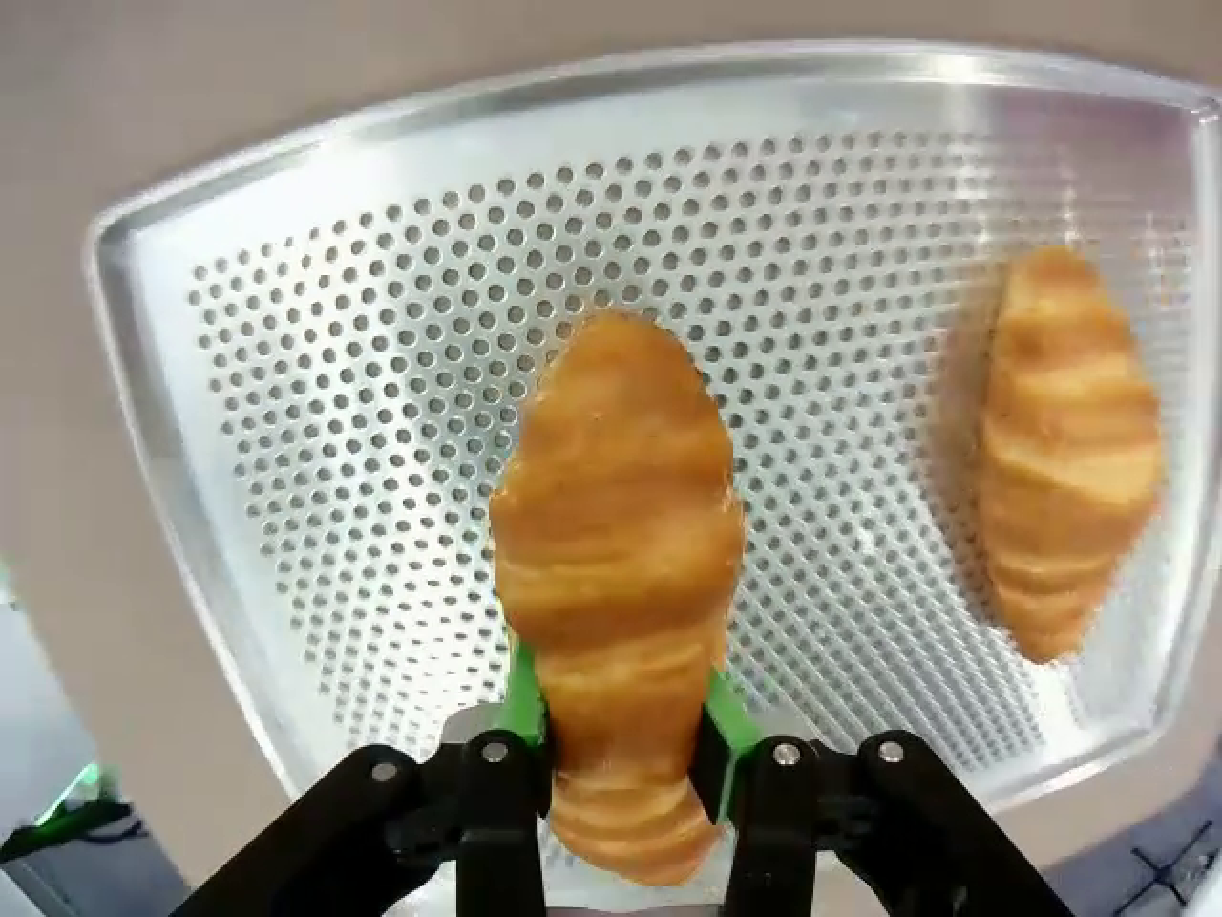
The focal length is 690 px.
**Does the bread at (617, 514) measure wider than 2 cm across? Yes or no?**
Yes

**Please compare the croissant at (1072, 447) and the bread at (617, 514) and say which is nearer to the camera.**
The bread

